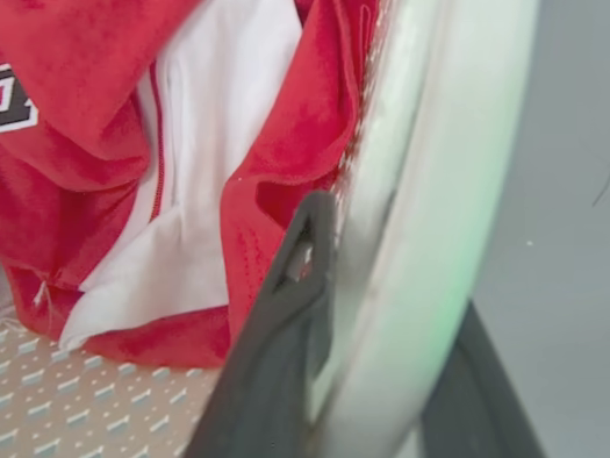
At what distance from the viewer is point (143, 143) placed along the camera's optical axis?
21.7 cm

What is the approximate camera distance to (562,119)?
0.761ft

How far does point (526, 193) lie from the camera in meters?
0.237

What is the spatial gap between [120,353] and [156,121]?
0.280 feet

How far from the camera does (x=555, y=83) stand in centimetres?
23.2

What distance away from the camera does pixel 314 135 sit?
19.8cm

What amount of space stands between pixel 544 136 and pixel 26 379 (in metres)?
0.214

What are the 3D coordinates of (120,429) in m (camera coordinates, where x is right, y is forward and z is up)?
(-0.056, 0.183, -0.060)

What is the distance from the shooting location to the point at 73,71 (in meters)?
0.202

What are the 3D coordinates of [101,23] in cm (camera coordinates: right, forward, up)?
(-7.2, 20.3, 7.3)

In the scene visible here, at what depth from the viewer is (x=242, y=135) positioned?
218mm

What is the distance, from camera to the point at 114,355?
0.691 feet

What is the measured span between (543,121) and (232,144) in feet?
0.427

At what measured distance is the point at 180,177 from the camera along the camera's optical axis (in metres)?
0.219

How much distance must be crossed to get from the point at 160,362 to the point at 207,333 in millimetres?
18

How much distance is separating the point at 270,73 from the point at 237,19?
25 mm

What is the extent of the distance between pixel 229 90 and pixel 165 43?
0.096ft

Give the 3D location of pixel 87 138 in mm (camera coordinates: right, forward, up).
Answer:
(-76, 206, 32)
